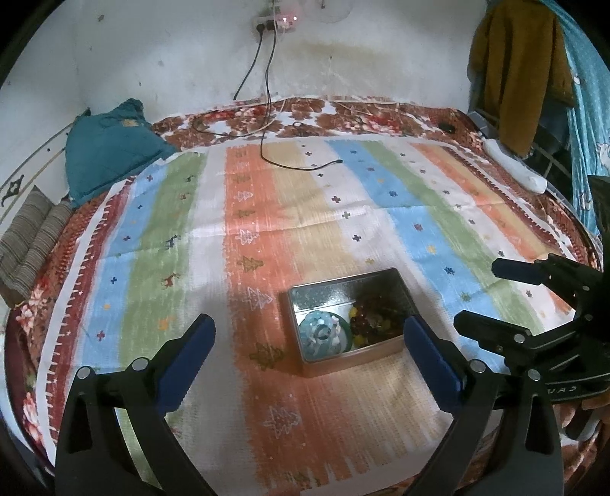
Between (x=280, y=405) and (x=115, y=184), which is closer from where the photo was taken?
(x=280, y=405)

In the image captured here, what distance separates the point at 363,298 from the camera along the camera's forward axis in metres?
0.318

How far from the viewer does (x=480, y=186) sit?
2.013 feet

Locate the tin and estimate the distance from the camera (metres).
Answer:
(345, 324), 0.295 metres

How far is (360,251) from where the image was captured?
1.288 ft

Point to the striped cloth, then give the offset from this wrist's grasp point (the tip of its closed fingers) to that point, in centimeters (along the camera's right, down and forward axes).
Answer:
(267, 214), offset (-8.0, -10.7, 31.4)

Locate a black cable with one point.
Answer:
[305,169]

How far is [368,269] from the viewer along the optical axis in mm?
366

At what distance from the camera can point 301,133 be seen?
75.0 cm

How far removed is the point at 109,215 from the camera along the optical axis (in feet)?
1.406

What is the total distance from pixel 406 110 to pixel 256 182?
924 mm

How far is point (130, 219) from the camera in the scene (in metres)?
0.425

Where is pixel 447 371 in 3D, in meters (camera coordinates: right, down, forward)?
(0.050, 0.043, 0.066)

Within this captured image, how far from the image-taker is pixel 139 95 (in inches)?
26.40

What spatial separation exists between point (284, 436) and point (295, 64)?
116.6 cm

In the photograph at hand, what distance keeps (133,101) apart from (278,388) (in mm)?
1202

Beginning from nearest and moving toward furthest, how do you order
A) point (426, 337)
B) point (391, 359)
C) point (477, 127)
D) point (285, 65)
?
point (426, 337), point (391, 359), point (285, 65), point (477, 127)

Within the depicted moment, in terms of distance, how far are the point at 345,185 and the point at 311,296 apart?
0.331 m

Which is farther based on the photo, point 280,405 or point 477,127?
point 477,127

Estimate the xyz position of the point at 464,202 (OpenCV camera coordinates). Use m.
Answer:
(0.424, -0.136, 0.529)
